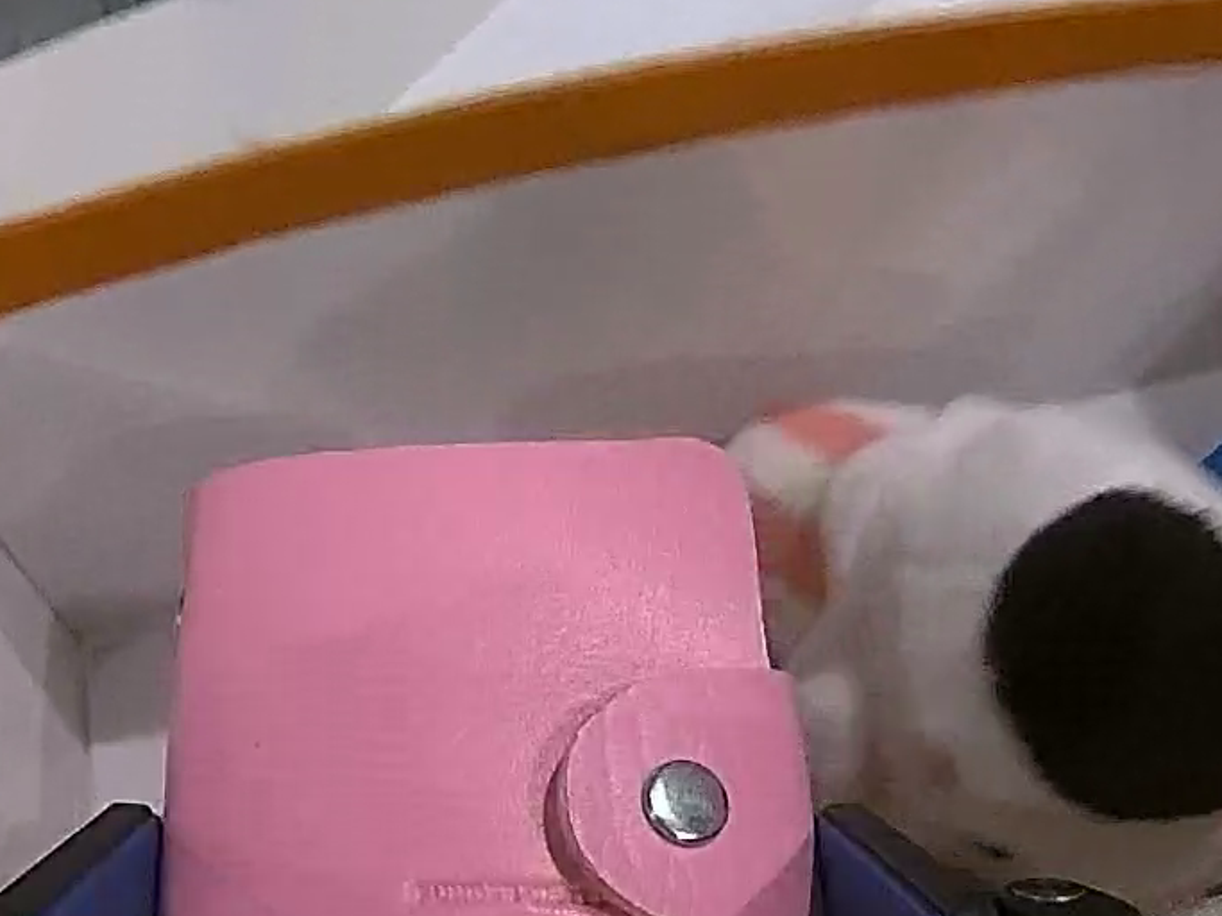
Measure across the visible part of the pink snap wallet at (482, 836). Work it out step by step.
Real size ~ 6.7 cm
Edge pixels: (166, 850), (813, 823)
Size in pixels = sqrt((813 - 166)**2 + (850 - 823)**2) = 648 px
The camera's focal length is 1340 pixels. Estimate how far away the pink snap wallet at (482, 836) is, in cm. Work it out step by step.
Depth = focal length * real size / size in pixels = 1340 * 6.7 / 648 = 13.9 cm
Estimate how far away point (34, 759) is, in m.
0.220
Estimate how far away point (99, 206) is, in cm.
17.1
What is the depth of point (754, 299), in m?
0.216
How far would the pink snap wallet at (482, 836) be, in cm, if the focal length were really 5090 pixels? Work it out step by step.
Depth = focal length * real size / size in pixels = 5090 * 6.7 / 648 = 52.6 cm
